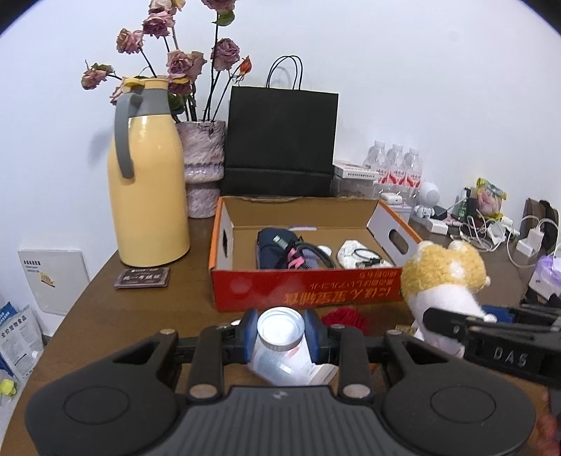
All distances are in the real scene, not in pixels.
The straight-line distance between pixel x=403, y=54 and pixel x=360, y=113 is 26.2 centimetres.
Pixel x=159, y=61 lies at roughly 50.5 centimetres from the camera.
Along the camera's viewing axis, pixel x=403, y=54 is 54.7 centimetres out.
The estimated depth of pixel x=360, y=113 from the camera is 63.9 centimetres.
